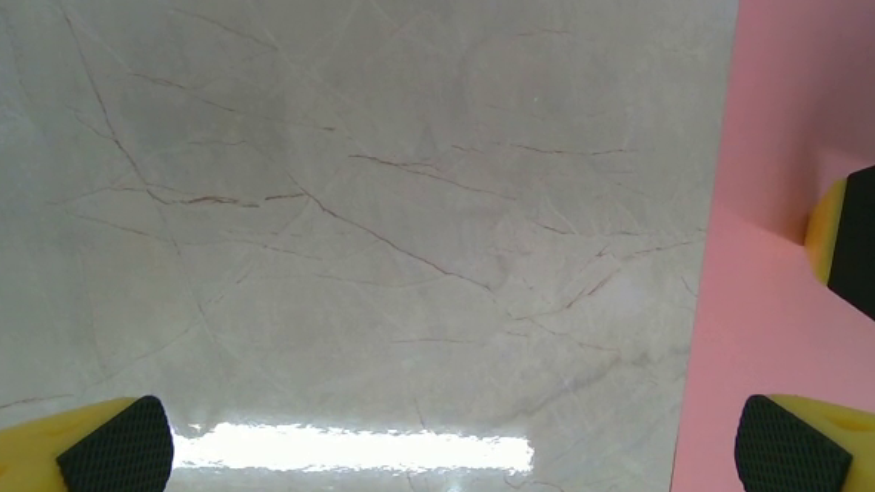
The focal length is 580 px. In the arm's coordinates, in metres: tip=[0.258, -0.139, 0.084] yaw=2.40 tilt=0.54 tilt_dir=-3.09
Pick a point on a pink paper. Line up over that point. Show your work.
Pink paper: pixel (828, 85)
Spot straight below the gripper: (351, 319)
Gap right in the image ~ 0.175 m
Gap up in the image ~ 0.068 m
Image right, in the arm's axes = (cos(yaw), sin(yaw)) = (cos(2.40), sin(2.40)) = (-0.737, 0.675)
Image up, in the arm's axes = (-sin(yaw), cos(yaw)) = (-0.675, -0.737)
Move = gap right * image right + gap up * image up = 0.175 * (-0.737, 0.675) + 0.068 * (-0.675, -0.737) = (-0.175, 0.068) m
Goal = tip + move = (0.258, -0.139) + (-0.175, 0.068) = (0.083, -0.071) m
Length of the move = sqrt((-0.175)**2 + 0.068**2) = 0.188 m
Already lined up (within 0.02 m)? 0.188 >= 0.02, so no
